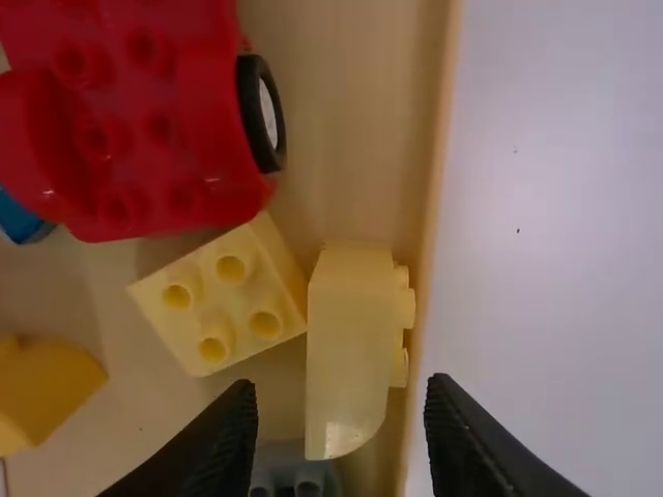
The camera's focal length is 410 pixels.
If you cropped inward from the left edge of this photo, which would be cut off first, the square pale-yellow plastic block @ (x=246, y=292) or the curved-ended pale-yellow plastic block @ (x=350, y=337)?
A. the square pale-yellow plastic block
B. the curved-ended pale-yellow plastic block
A.

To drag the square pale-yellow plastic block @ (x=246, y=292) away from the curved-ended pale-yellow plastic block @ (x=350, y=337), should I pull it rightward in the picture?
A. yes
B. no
B.

